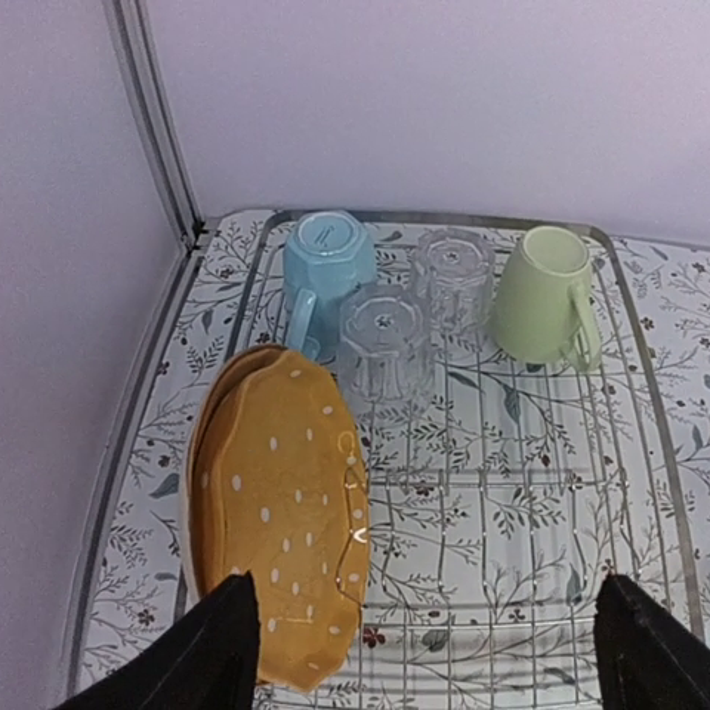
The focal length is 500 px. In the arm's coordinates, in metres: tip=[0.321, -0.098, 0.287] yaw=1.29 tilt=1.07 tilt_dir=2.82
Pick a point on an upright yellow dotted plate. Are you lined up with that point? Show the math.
Upright yellow dotted plate: at (283, 511)
Where the gripper would land if lowered straight down: (397, 646)
Gap right in the picture ≈ -0.069 m
Gap up in the picture ≈ 0.069 m
Picture right, in the arm's axes = (cos(yaw), sin(yaw)) = (cos(1.29), sin(1.29)) = (0.277, 0.961)
Picture up, in the arm's axes = (-sin(yaw), cos(yaw)) = (-0.961, 0.277)
Move = gap right · picture right + gap up · picture up = -0.069 · (0.277, 0.961) + 0.069 · (-0.961, 0.277) = (-0.085, -0.047) m
New position = tip + move = (0.321, -0.098) + (-0.085, -0.047) = (0.236, -0.145) m
Length of the move = √((-0.085)² + (-0.047)²) = 0.097 m
Lined up (within 0.02 m)? 0.097 ≥ 0.02, so no
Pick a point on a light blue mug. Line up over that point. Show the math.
Light blue mug: at (327, 259)
Where the gripper would land if lowered straight down: (397, 646)
Gap right in the picture ≈ -0.060 m
Gap up in the picture ≈ 0.247 m
Picture right, in the arm's axes = (cos(yaw), sin(yaw)) = (cos(1.29), sin(1.29)) = (0.277, 0.961)
Picture up, in the arm's axes = (-sin(yaw), cos(yaw)) = (-0.961, 0.277)
Move = gap right · picture right + gap up · picture up = -0.060 · (0.277, 0.961) + 0.247 · (-0.961, 0.277) = (-0.254, 0.011) m
New position = tip + move = (0.321, -0.098) + (-0.254, 0.011) = (0.067, -0.087) m
Length of the move = √((-0.254)² + 0.011²) = 0.254 m
Lined up before the move (within 0.02 m)? 0.254 ≥ 0.02, so no
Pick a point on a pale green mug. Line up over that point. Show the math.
Pale green mug: at (549, 296)
Where the gripper would land if lowered straight down: (397, 646)
Gap right in the picture ≈ 0.108 m
Gap up in the picture ≈ 0.240 m
Picture right, in the arm's axes = (cos(yaw), sin(yaw)) = (cos(1.29), sin(1.29)) = (0.277, 0.961)
Picture up, in the arm's axes = (-sin(yaw), cos(yaw)) = (-0.961, 0.277)
Move = gap right · picture right + gap up · picture up = 0.108 · (0.277, 0.961) + 0.240 · (-0.961, 0.277) = (-0.201, 0.170) m
New position = tip + move = (0.321, -0.098) + (-0.201, 0.170) = (0.120, 0.072) m
Length of the move = √((-0.201)² + 0.170²) = 0.263 m
Lined up before the move (within 0.02 m)? 0.263 ≥ 0.02, so no
